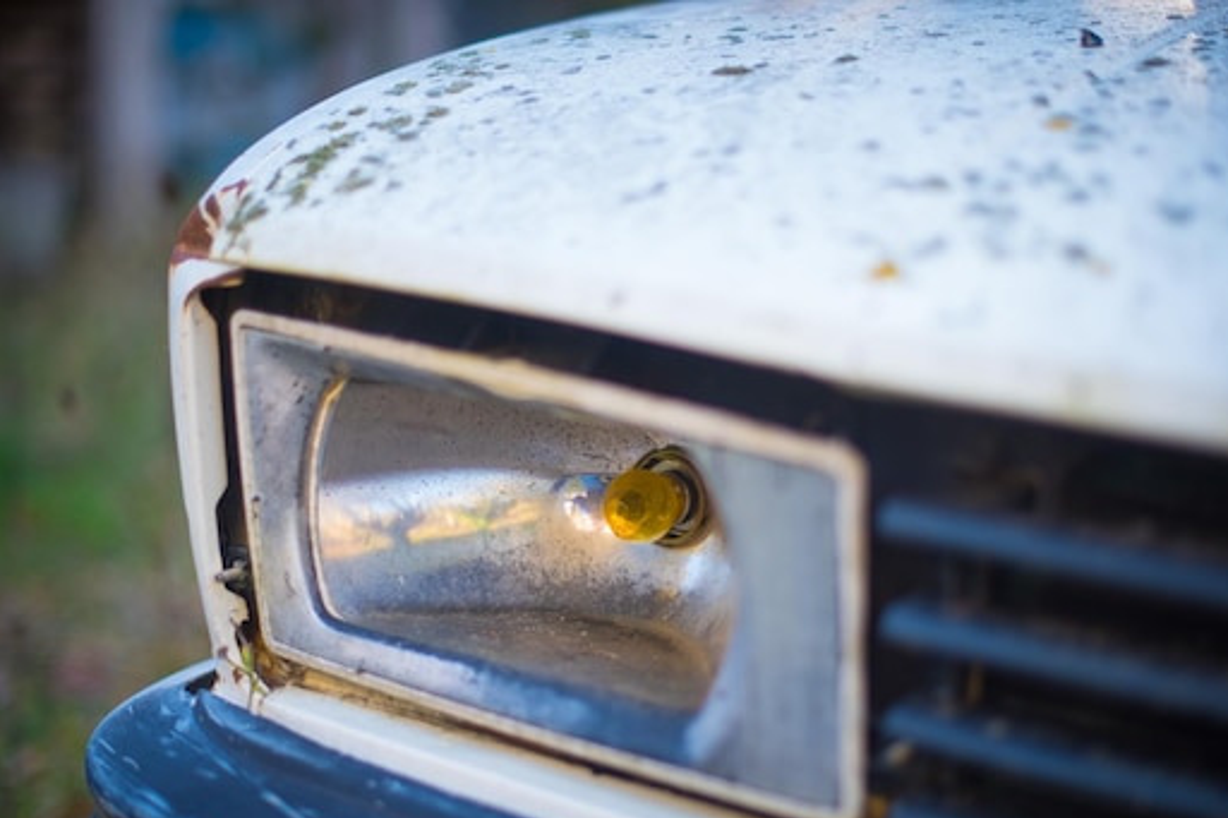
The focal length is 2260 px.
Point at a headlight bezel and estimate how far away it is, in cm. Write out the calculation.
Pixel: (569, 394)
Edges: (233, 418), (862, 677)
Size in the image = sqrt((862 - 233)^2 + (677 - 418)^2) = 680 px
Physical size ≈ 23.9 cm
Distance from the camera = focal length * physical size / size in the image = 2260 * 23.9 / 680 = 79.4 cm
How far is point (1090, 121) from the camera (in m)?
0.751
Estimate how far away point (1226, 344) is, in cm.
66.1
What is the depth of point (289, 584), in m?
0.858
